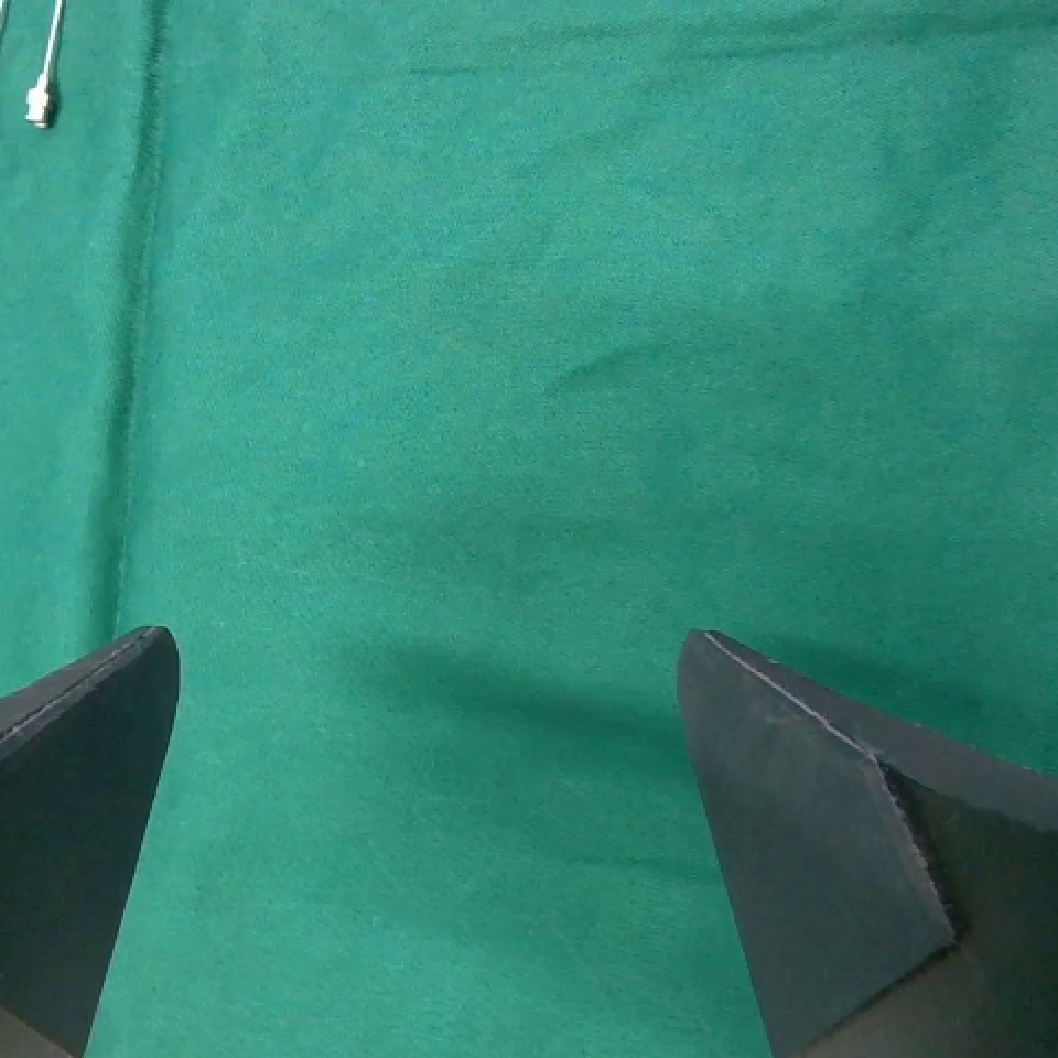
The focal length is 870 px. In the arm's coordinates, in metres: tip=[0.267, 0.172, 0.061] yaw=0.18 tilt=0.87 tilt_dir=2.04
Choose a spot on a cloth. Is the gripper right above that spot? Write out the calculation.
Cloth: at (435, 358)
Going straight down, the gripper lands at: (493, 594)
Gap right in the image ≈ -0.014 m
Gap up in the image ≈ 0.055 m
Image right, in the arm's axes = (cos(yaw), sin(yaw)) = (cos(0.18), sin(0.18)) = (0.984, 0.179)
Image up, in the arm's axes = (-sin(yaw), cos(yaw)) = (-0.179, 0.984)
Move = gap right × image right + gap up × image up = -0.014 × (0.984, 0.179) + 0.055 × (-0.179, 0.984) = (-0.024, 0.052) m
Goal = tip + move = (0.267, 0.172) + (-0.024, 0.052) = (0.243, 0.224) m
Distance to move = √((-0.024)² + 0.052²) = 0.057 m
Lined up (within 0.02 m)? 0.057 ≥ 0.02, so no
